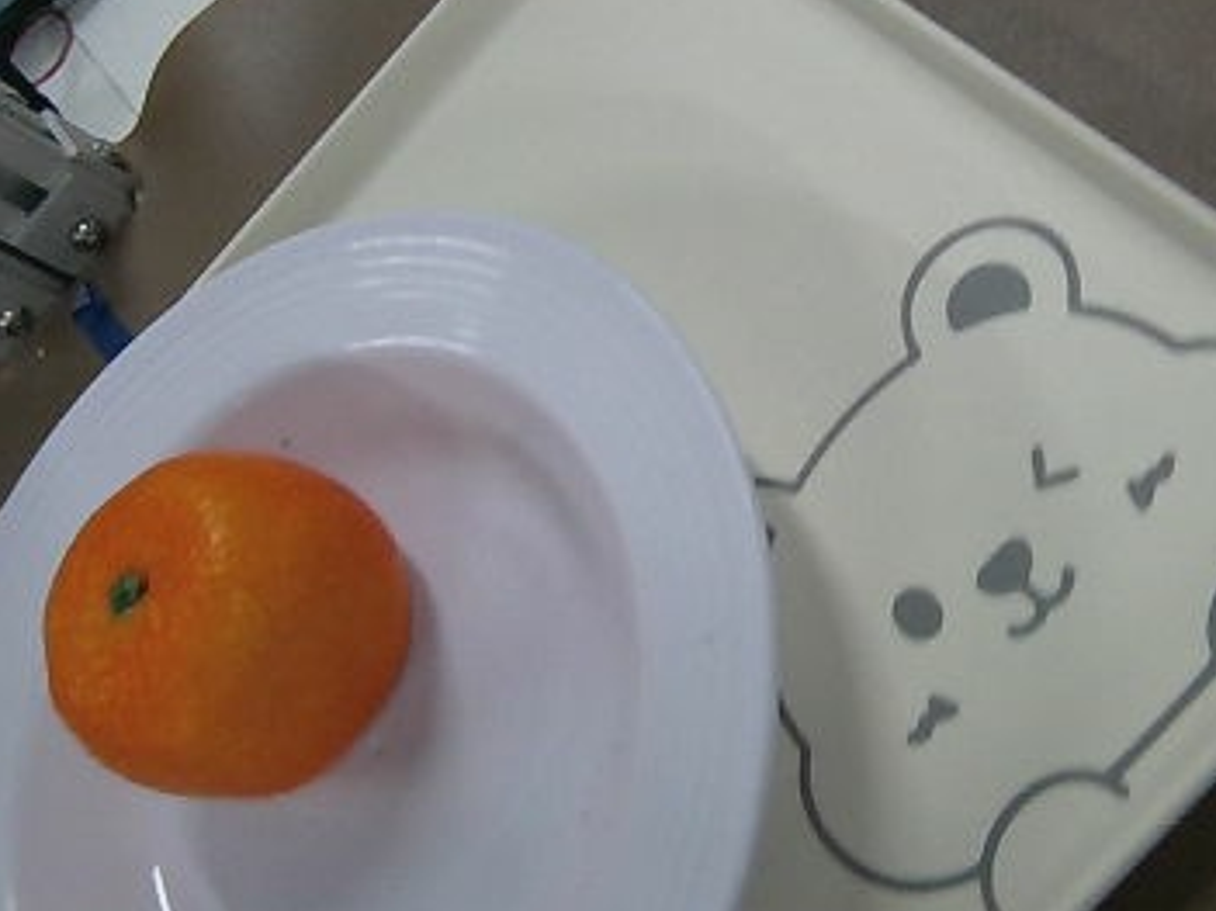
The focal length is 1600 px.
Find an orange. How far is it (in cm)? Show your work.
Pixel: (226, 607)
Opposite edges: (46, 623), (410, 623)
Size in the image = 410 - 46 = 364 px
Physical size: about 7.2 cm
Depth = focal length * physical size / size in the image = 1600 * 7.2 / 364 = 31.6 cm
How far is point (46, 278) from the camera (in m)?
0.45
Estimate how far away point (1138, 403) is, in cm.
28.8
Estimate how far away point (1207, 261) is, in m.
0.29
